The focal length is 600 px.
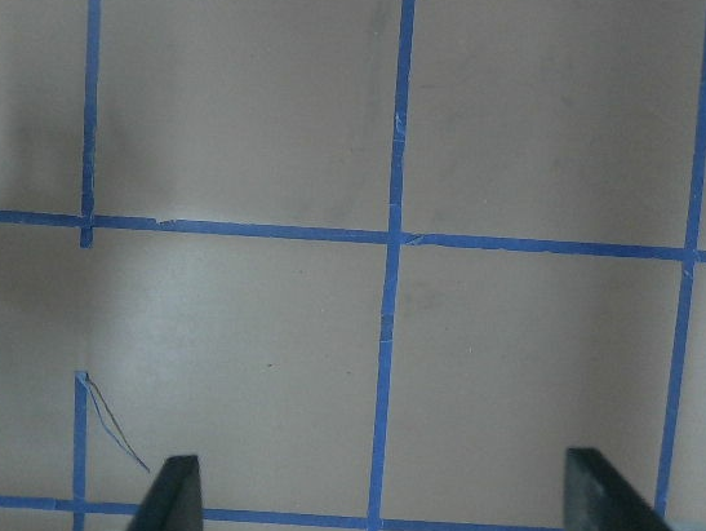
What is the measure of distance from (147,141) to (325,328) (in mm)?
206

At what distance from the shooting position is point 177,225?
0.476 meters

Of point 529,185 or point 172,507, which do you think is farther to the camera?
point 529,185

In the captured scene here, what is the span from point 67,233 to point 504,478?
41.0 centimetres

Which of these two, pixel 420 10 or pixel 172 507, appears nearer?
pixel 172 507

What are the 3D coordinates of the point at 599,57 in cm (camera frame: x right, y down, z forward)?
(19.3, -16.3, 47.2)

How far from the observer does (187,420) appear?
495mm

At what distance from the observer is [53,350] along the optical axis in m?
0.485

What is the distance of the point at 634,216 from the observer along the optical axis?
19.16 inches

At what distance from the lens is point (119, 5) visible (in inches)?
17.96

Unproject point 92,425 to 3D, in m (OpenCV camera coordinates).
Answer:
(-0.215, 0.132, 0.493)

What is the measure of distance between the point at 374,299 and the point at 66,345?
255 mm

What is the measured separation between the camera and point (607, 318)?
495 mm

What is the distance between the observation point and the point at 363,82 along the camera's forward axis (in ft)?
1.536

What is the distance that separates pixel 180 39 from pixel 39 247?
7.90 inches

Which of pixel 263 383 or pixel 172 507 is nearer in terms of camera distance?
pixel 172 507

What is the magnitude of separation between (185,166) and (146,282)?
0.099 metres

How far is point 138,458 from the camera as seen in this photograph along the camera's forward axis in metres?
0.497

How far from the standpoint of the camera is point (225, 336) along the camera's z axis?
0.488 meters

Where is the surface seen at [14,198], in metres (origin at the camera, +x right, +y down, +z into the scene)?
(-0.270, -0.054, 0.470)

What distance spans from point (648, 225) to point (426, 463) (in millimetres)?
264
